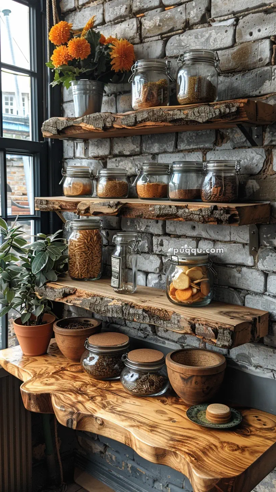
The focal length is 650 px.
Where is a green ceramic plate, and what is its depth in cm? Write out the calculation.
Location: (203, 421)
Endpoints: (186, 413), (240, 421)
Apparent span = sqrt((240 - 186)**2 + (421 - 413)**2) = 55 px
Physical span ~ 14.2 cm
Distance from the camera = focal length * physical span / apparent span = 650 * 14.2 / 55 = 167.8 cm
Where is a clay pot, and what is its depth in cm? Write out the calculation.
Location: (196, 374)
Endpoints: (165, 361), (221, 384)
Apparent span = sqrt((221 - 165)**2 + (384 - 361)**2) = 61 px
Physical span ~ 15.9 cm
Distance from the camera = focal length * physical span / apparent span = 650 * 15.9 / 61 = 169.4 cm
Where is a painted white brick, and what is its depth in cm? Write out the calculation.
Location: (201, 39)
Endpoints: (165, 47), (234, 33)
Apparent span = sqrt((234 - 165)**2 + (47 - 33)**2) = 70 px
Physical span ~ 19.6 cm
Distance from the camera = focal length * physical span / apparent span = 650 * 19.6 / 70 = 182.0 cm
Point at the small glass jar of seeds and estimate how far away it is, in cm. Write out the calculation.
Location: (198, 76)
Endpoints: (191, 103), (203, 49)
Apparent span = sqrt((203 - 191)**2 + (103 - 49)**2) = 55 px
Physical span ~ 14.6 cm
Distance from the camera = focal length * physical span / apparent span = 650 * 14.6 / 55 = 172.5 cm
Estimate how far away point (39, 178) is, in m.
2.259
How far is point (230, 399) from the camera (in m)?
1.865
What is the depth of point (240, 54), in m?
1.764
